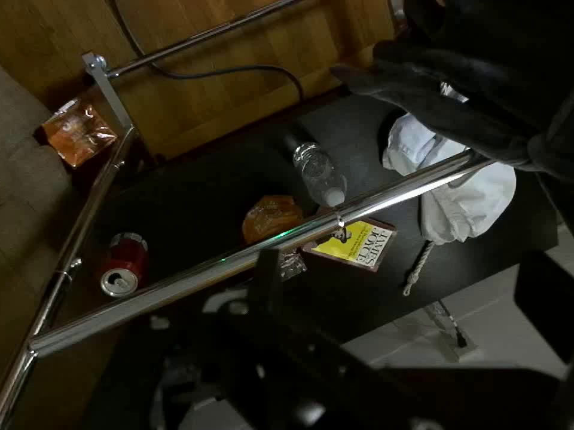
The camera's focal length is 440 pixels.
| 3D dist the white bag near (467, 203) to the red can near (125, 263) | 24.6 inches |
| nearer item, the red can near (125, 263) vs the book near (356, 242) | The red can |
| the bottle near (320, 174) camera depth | 28.1 inches |
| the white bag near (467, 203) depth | 32.8 inches |
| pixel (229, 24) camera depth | 41.4 inches |
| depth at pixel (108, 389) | 3.5 inches |
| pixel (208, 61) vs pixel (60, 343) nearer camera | Pixel (60, 343) |
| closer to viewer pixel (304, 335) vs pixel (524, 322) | Pixel (304, 335) |
